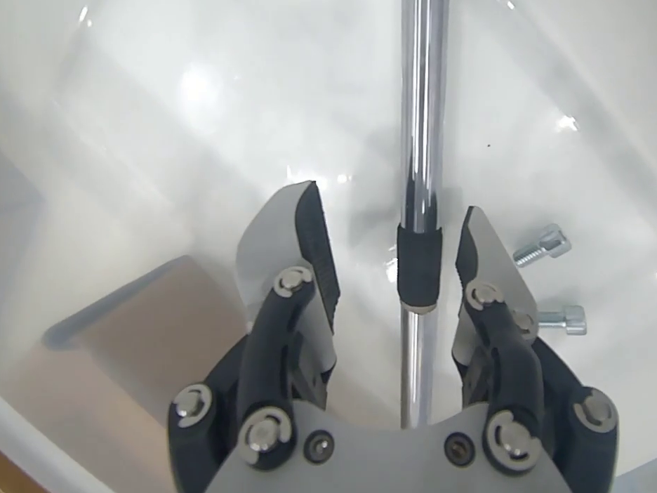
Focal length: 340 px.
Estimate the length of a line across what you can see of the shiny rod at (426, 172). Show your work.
Real size ≈ 1.6 cm
Edge pixels: (401, 172), (441, 172)
Size in the image = 441 - 401 = 40 px
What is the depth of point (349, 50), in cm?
12.7
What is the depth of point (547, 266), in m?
0.145
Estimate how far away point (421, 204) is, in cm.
13.4
